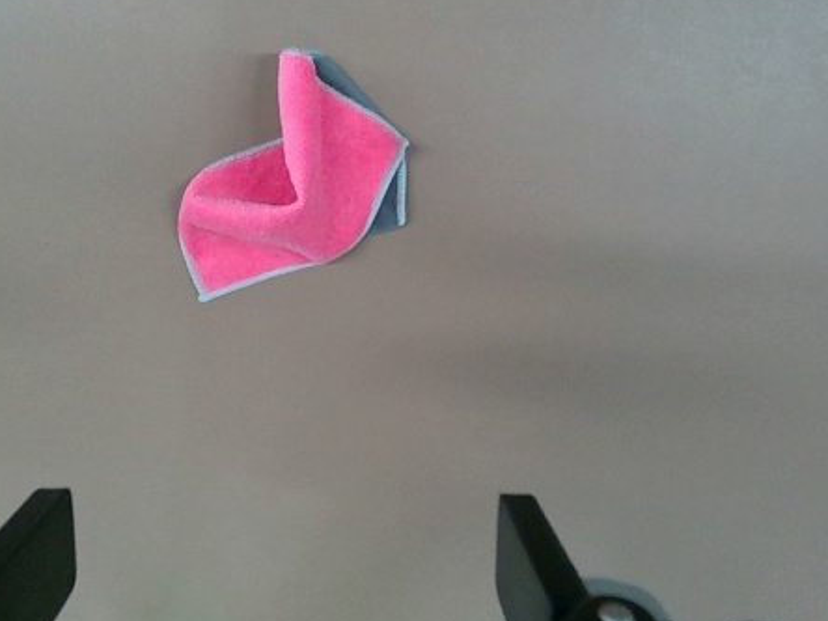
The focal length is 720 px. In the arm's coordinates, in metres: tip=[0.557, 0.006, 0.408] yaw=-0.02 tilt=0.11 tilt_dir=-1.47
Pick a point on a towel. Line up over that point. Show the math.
Towel: pixel (291, 185)
Going straight down, the gripper lands at: (313, 212)
Gap right in the picture ~ -0.016 m
Gap up in the picture ~ 0.017 m
Picture right, in the arm's axes = (cos(yaw), sin(yaw)) = (cos(-0.02), sin(-0.02)) = (1.000, -0.020)
Picture up, in the arm's axes = (-sin(yaw), cos(yaw)) = (0.020, 1.000)
Move = gap right * picture right + gap up * picture up = -0.016 * (1.000, -0.020) + 0.017 * (0.020, 1.000) = (-0.016, 0.017) m
Goal = tip + move = (0.557, 0.006) + (-0.016, 0.017) = (0.541, 0.023) m
Length of the move = sqrt((-0.016)**2 + 0.017**2) = 0.023 m
Lined up to begin with (within 0.02 m)? 0.023 >= 0.02, so no
